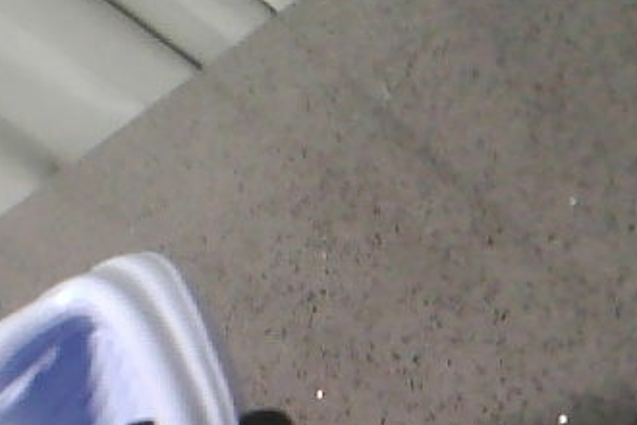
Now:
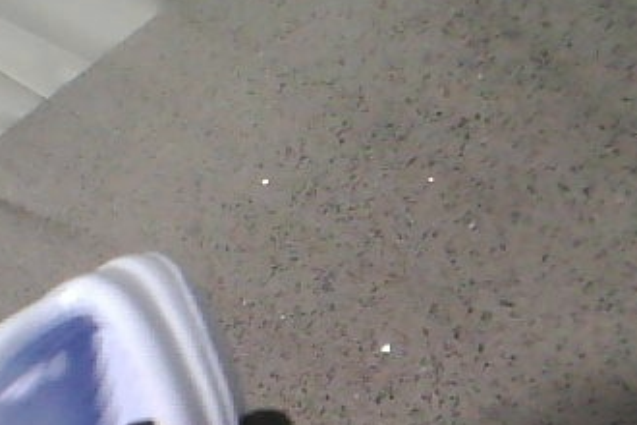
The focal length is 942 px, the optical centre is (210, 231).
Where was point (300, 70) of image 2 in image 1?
[168, 247]
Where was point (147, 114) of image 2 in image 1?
[24, 287]
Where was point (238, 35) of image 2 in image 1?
[111, 212]
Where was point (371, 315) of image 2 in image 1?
out of view
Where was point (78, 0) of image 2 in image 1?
out of view
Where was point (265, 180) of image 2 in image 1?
hidden
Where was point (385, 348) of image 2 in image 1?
out of view
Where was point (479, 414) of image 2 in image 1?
out of view
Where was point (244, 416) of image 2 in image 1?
on the gripper
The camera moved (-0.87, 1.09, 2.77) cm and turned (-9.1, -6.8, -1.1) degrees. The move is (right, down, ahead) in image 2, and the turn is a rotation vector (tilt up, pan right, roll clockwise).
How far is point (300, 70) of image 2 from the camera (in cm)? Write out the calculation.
Match in image 1: (168, 247)
Lens distortion: small
With the camera's turn undone = (168, 247) rotated by (9.1, 6.8, 1.1) degrees = (281, 96)
Shift in y = 96 - 70 = 26 px
Pixels from centre = 96 - 231 = -135 px
Depth = (focal length · move down - pixels from centre · move ahead) / shift = (942 · 1.09 - (-135) · 2.77) / 26 = (1026.78 - (-373.95)) / 26 = 1400.73 / 26 = 53.9 cm
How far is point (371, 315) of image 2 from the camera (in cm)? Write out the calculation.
Match in image 1: out of view, so can't triangulate
Estimated depth ≈ 41.1 cm
